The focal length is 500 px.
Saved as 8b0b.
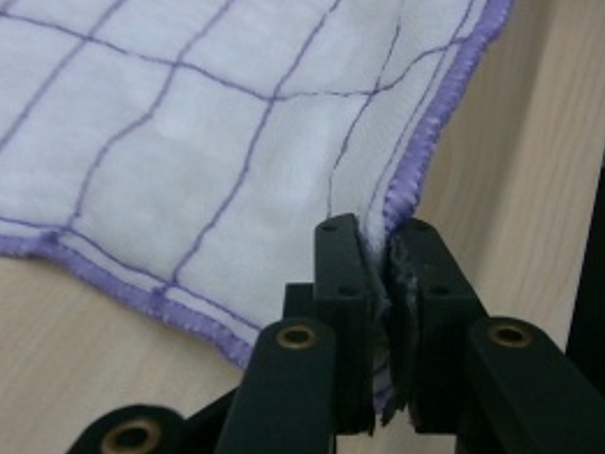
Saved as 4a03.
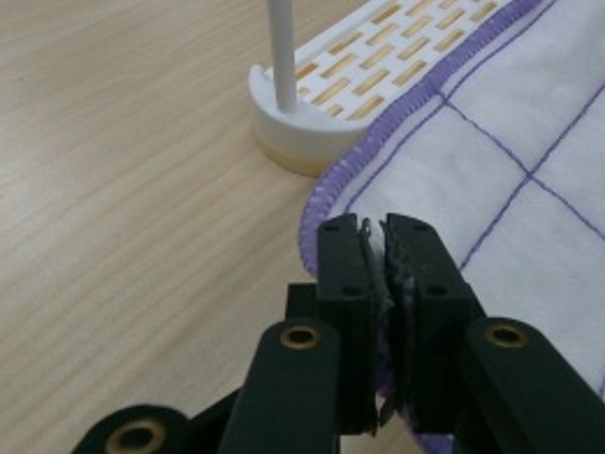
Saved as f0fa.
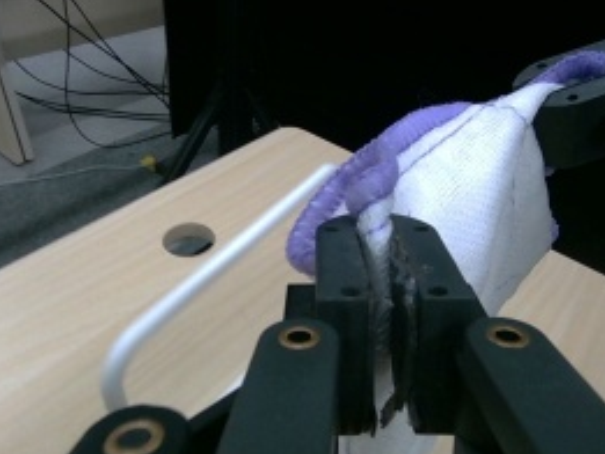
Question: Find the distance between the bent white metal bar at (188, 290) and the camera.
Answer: It's 17 inches away.

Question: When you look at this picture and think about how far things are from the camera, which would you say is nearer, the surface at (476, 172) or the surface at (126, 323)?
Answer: I'd say the surface at (476, 172).

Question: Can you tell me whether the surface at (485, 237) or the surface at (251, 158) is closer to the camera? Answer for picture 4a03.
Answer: Closer: the surface at (485, 237)

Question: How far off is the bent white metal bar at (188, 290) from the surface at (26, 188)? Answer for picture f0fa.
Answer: Approximately 51 inches.

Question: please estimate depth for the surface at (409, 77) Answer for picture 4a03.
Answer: Close to 8 inches.

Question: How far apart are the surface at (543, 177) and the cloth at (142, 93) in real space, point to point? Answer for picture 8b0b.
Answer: Roughly 6 inches.

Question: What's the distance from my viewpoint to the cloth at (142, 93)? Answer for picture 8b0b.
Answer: Maybe 7 inches.

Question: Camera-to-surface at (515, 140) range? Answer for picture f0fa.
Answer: I'd say 5 inches.

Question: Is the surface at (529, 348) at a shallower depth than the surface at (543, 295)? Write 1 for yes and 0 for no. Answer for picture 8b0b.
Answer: 1

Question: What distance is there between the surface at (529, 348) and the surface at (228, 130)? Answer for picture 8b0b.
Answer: It's about 5 inches.

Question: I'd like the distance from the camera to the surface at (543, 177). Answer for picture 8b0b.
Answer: 7 inches or so.

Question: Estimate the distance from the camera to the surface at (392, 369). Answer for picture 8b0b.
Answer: I'd estimate 3 inches.

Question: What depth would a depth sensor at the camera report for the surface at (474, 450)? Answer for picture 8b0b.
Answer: Roughly 3 inches from the viewpoint.

